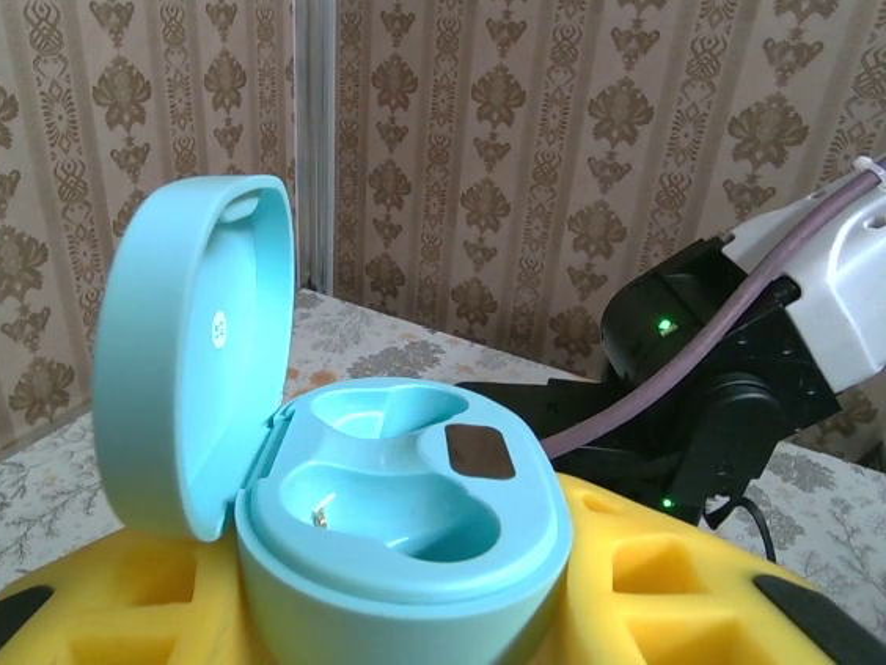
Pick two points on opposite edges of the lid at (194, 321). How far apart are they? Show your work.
Real size ≈ 4.0 cm
Endpoints: (171, 533), (211, 177)
Apparent size = √((211 - 171)² + (533 - 177)²) = 358 px
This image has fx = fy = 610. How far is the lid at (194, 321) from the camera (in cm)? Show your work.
Depth = focal length × real size / apparent size = 610 × 4.0 / 358 = 6.8 cm
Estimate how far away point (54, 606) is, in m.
0.060
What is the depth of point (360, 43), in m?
0.787
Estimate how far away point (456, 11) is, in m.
0.710
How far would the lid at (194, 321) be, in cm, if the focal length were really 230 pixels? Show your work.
Depth = focal length × real size / apparent size = 230 × 4.0 / 358 = 2.6 cm
